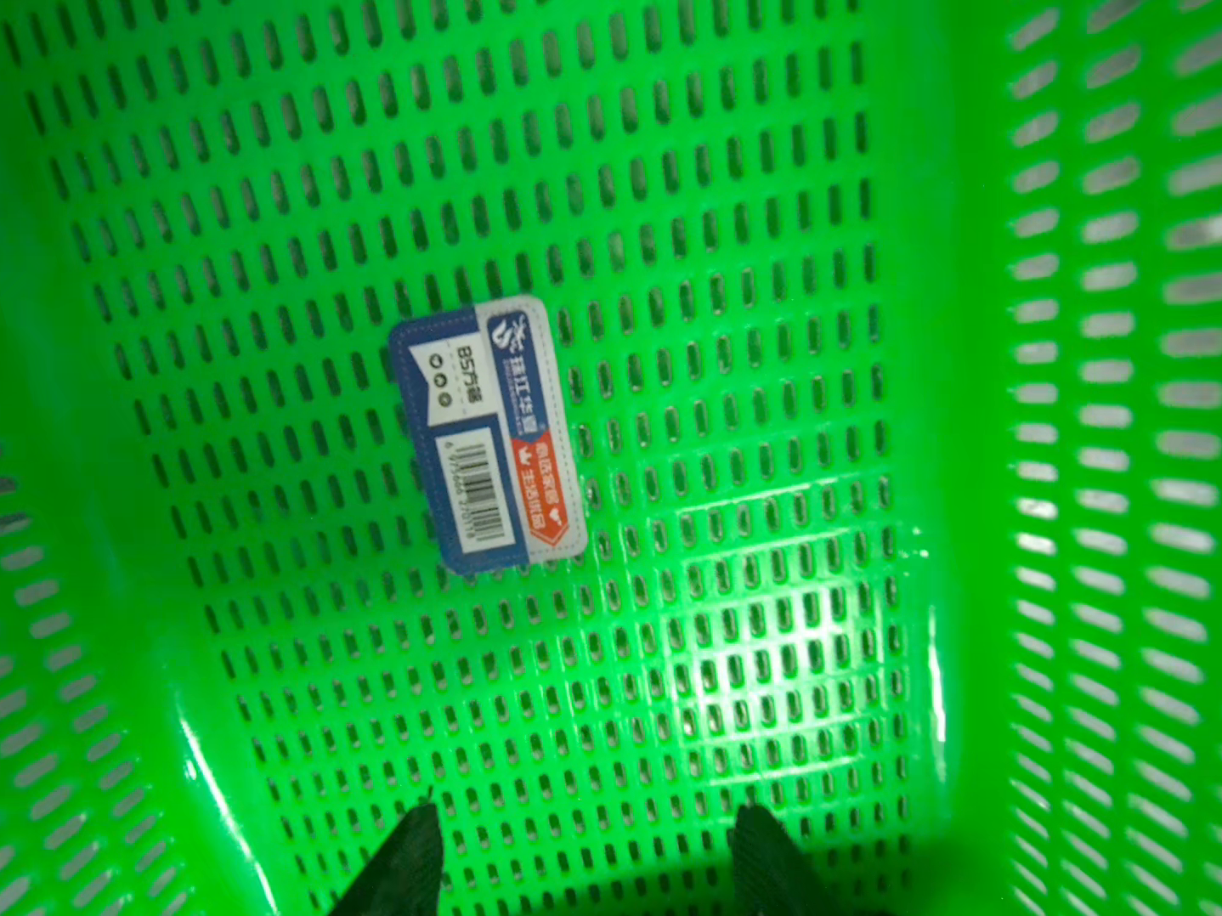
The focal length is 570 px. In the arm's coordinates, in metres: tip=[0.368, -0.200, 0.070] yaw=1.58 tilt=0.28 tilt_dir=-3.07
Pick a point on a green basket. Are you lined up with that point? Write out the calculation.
Green basket: pixel (984, 285)
Where the gripper would land: (601, 681)
Error right in the picture: about 0.081 m
Error up in the picture: about 0.088 m
Picture right, in the arm's axes = (cos(yaw), sin(yaw)) = (cos(1.58), sin(1.58)) = (-0.009, 1.000)
Picture up, in the arm's axes = (-sin(yaw), cos(yaw)) = (-1.000, -0.009)
Move = error right * picture right + error up * picture up = 0.081 * (-0.009, 1.000) + 0.088 * (-1.000, -0.009) = (-0.089, 0.080) m
Target = tip + move = (0.368, -0.200) + (-0.089, 0.080) = (0.279, -0.120) m
Distance to move = sqrt((-0.089)^2 + 0.080^2) = 0.120 m
Lined up (within 0.02 m)? 0.120 >= 0.02, so no
